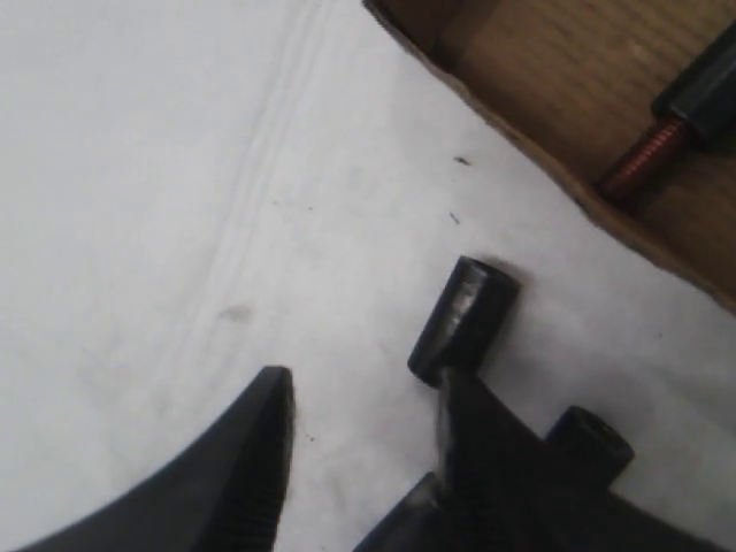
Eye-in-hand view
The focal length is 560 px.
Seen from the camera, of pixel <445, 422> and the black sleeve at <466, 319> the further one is the black sleeve at <466, 319>.
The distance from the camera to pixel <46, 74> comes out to 8.4 inches.
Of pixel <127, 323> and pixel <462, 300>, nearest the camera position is pixel <462, 300>.
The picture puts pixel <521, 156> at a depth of 6.1 inches.
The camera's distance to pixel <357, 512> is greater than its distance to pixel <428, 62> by 1.6 inches.
